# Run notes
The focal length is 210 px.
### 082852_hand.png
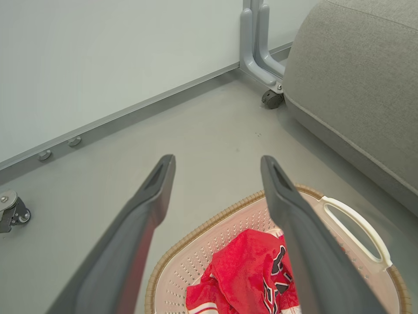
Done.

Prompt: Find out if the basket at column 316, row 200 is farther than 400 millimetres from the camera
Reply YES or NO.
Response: NO

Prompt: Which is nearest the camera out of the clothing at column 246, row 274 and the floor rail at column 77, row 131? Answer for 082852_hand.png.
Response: The clothing

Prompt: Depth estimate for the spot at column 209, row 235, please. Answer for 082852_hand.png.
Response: 307 millimetres

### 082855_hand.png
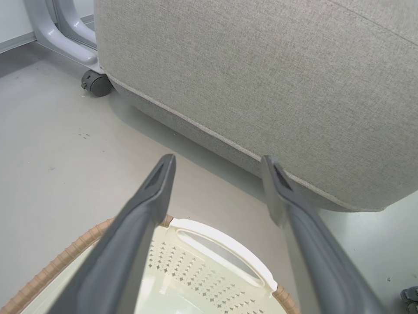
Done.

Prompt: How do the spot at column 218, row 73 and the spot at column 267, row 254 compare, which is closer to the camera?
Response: The spot at column 218, row 73

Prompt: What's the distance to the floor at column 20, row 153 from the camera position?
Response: 343 millimetres

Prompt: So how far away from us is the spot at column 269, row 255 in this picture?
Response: 338 millimetres

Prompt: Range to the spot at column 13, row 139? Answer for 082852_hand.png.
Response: 469 millimetres

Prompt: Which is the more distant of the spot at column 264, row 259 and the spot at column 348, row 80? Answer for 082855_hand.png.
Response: The spot at column 264, row 259

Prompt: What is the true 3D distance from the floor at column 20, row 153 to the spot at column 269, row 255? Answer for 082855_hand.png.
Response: 436 millimetres

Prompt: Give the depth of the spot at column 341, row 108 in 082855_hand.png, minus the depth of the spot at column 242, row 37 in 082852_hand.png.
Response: -394 millimetres

